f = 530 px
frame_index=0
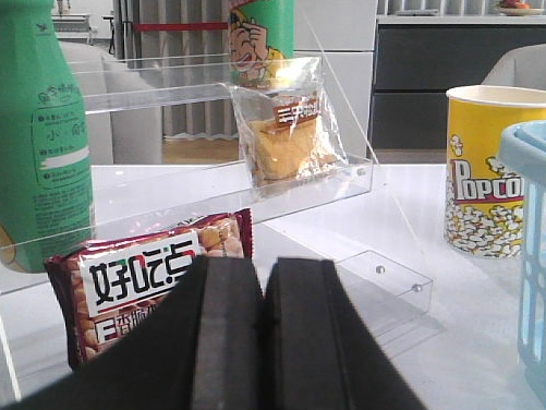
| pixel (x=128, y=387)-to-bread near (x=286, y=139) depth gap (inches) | 15.8 |
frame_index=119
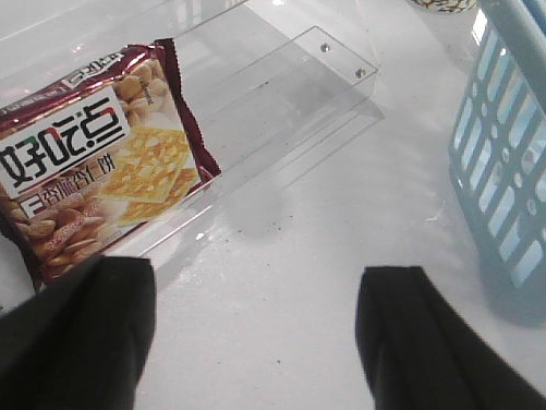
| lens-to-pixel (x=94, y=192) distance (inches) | 13.1 |
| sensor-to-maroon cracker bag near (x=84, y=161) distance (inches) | 12.6 |
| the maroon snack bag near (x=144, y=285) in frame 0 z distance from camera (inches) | 13.5 |
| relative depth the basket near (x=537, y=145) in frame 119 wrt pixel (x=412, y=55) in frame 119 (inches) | -8.5 |
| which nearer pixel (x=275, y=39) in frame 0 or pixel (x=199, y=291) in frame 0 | pixel (x=199, y=291) in frame 0 |
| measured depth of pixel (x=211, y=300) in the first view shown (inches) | 3.8 |
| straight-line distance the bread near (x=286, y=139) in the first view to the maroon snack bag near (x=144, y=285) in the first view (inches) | 7.7 |
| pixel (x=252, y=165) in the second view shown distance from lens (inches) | 17.2 |
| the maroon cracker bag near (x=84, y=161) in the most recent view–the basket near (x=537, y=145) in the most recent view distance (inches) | 10.3 |
